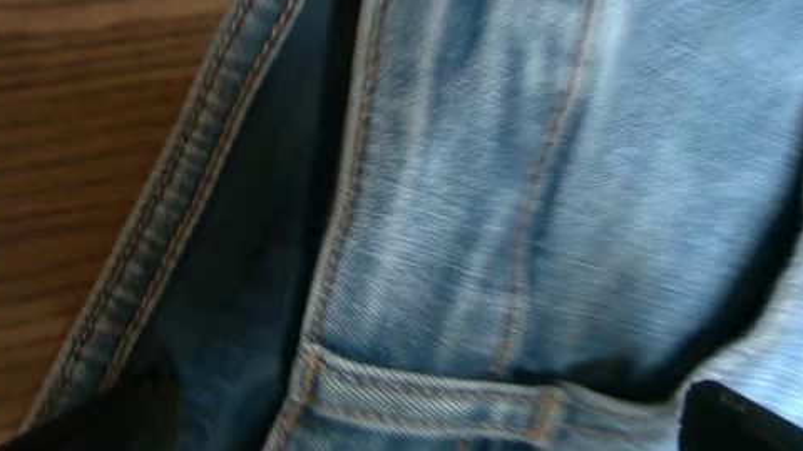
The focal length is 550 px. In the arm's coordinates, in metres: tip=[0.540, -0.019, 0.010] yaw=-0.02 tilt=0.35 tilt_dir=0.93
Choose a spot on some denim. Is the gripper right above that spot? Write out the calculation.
Denim: at (646, 106)
Going straight down, the gripper lands at: (420, 377)
Offset right in the image ≈ 0.048 m
Offset up in the image ≈ 0.051 m
Image right, in the arm's axes = (cos(yaw), sin(yaw)) = (cos(-0.02), sin(-0.02)) = (1.000, -0.020)
Image up, in the arm's axes = (-sin(yaw), cos(yaw)) = (0.020, 1.000)
Move = offset right × image right + offset up × image up = 0.048 × (1.000, -0.020) + 0.051 × (0.020, 1.000) = (0.049, 0.050) m
Target = tip + move = (0.540, -0.019) + (0.049, 0.050) = (0.589, 0.031) m
Distance to move = √(0.049² + 0.050²) = 0.070 m
Lined up (within 0.02 m)? 0.070 ≥ 0.02, so no
